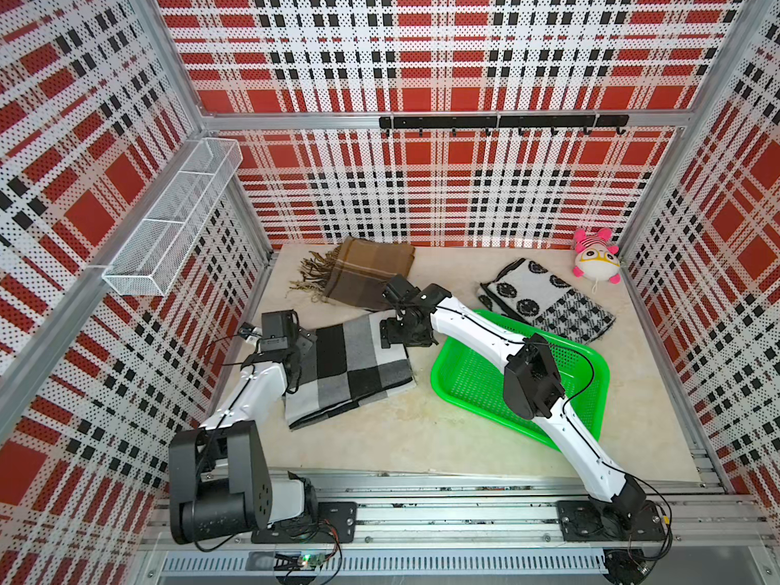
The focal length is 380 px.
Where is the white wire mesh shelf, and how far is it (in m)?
(157, 251), 0.721 m
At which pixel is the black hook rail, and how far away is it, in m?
(454, 123), 0.899 m
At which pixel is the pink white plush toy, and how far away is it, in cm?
(597, 259), 111.0 cm
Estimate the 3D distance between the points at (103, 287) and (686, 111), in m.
1.276
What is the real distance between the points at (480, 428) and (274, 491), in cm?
46.9
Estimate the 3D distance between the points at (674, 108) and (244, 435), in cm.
112.2
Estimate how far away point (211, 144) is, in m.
0.915
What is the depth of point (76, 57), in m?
0.611
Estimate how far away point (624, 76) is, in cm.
86.0
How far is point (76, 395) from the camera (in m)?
0.603
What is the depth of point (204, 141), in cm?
88.9
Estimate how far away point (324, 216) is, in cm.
119.1
